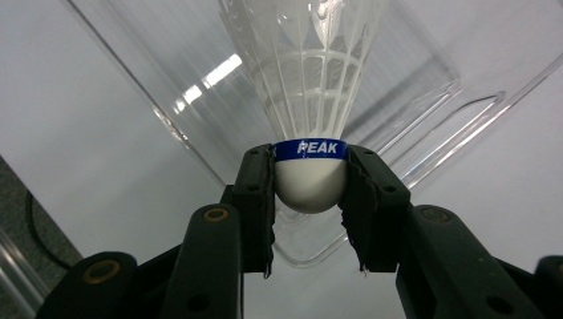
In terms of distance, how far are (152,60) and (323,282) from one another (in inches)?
7.11

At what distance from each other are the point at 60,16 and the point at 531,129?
0.32 metres

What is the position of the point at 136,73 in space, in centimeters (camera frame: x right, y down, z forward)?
(-9.3, -5.5, 18.4)

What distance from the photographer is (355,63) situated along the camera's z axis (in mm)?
91

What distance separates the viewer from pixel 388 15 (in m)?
0.19

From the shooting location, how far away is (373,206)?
0.07 meters

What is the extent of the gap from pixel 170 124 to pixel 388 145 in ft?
0.46

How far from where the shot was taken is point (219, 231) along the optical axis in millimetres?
64

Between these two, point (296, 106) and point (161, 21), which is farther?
point (161, 21)

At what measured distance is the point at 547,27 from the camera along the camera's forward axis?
19.1cm

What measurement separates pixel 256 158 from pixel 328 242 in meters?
0.11

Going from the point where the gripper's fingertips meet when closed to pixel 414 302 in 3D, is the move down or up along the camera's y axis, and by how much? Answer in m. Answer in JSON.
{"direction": "down", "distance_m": 0.025}

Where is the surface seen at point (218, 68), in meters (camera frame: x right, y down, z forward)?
(-0.041, -0.059, 0.185)

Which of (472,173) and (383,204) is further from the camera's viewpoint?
(472,173)

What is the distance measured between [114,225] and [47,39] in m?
0.13

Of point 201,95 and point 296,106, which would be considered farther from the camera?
point 201,95

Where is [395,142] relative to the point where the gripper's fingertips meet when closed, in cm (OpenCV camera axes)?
(6.4, -1.9, 7.4)

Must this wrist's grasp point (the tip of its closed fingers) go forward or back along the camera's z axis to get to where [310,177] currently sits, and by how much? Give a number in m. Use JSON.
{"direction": "back", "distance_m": 0.021}

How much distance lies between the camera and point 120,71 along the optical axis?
184 mm

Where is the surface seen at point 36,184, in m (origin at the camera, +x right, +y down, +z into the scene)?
(-0.156, 0.015, 0.182)

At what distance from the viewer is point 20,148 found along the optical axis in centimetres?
18.2

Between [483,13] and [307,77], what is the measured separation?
0.18 m

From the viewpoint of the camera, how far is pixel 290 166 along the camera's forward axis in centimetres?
9.4

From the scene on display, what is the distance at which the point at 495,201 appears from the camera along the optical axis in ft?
0.62

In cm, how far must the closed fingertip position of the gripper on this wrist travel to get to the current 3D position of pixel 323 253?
9.2
